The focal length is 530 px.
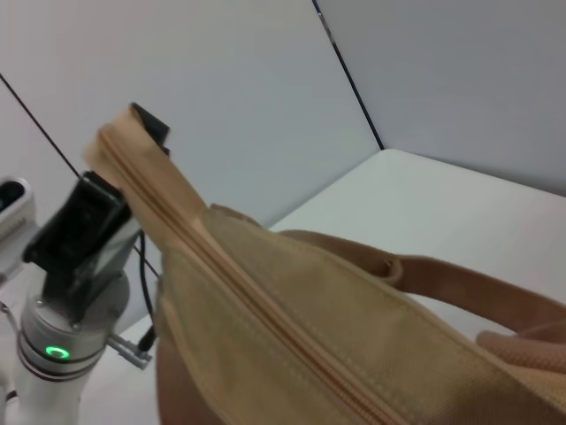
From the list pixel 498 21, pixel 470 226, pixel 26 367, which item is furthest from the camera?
pixel 470 226

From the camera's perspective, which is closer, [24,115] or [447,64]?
[447,64]

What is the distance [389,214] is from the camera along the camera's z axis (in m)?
0.688

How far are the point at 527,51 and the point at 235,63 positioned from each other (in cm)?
39.3

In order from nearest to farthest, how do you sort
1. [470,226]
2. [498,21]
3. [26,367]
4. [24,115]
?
1. [26,367]
2. [498,21]
3. [470,226]
4. [24,115]

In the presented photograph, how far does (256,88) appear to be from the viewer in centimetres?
76.8

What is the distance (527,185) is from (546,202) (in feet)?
0.173

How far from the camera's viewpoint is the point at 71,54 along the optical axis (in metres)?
0.679

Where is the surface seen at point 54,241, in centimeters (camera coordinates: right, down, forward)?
(-9.1, 1.1, 21.0)

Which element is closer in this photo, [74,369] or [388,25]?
[74,369]

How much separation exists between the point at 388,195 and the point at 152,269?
36.5 centimetres

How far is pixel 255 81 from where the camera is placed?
2.508 feet

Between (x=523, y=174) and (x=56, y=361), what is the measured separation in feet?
1.664

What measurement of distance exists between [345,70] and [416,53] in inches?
7.15

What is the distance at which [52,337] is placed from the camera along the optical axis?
30.0 cm

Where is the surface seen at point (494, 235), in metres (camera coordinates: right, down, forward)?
(0.212, 0.023, 0.556)

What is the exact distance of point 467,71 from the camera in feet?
1.889

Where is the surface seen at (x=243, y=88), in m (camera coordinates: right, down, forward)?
(-0.065, -0.179, 0.762)

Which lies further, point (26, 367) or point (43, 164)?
point (43, 164)

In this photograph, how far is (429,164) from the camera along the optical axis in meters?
0.745

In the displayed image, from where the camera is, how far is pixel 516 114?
1.810ft

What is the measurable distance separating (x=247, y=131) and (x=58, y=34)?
10.66 inches

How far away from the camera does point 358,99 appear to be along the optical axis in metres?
0.824
